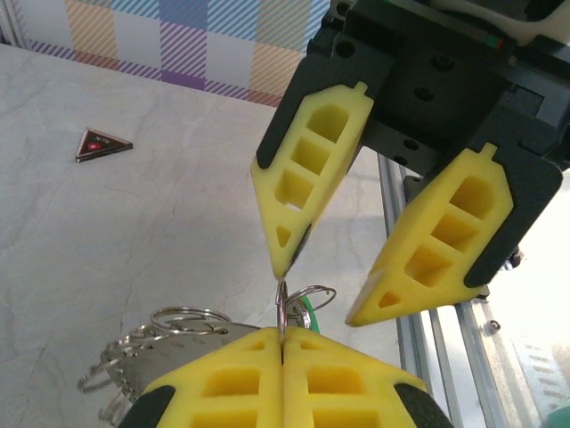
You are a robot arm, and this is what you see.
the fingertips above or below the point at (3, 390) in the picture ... above
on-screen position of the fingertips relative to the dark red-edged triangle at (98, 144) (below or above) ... below
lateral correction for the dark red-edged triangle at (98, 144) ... left
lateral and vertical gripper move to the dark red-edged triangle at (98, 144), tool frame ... left by 22.8 cm / down by 4.0 cm
